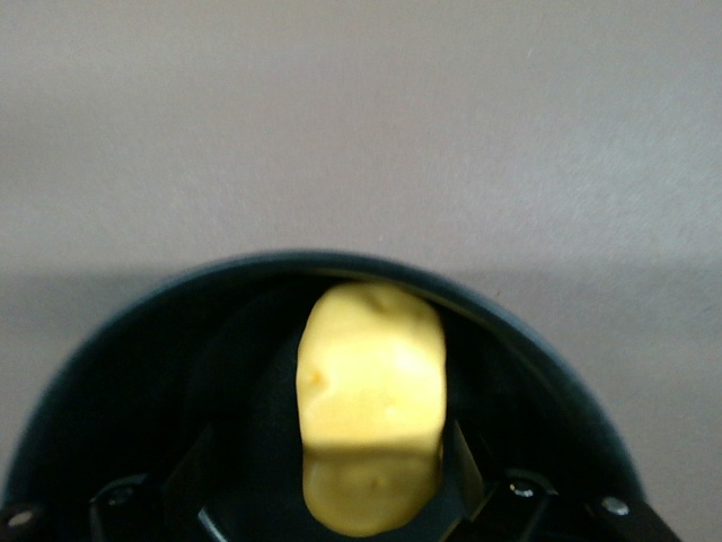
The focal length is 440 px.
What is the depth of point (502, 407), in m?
0.17
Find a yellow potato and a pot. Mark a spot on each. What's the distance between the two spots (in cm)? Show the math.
Yellow potato: at (370, 390), depth ≈ 14.2 cm
Pot: at (135, 373), depth ≈ 15.2 cm
Difference across the image ≈ 8.2 cm
Depth difference = 15.2 - 14.2 = 1.0 cm
Total distance = sqrt(difference across the image^2 + depth difference^2) = sqrt(8.2^2 + 1.0^2) = 8.3 cm
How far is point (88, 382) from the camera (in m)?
0.13
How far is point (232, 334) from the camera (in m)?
0.18
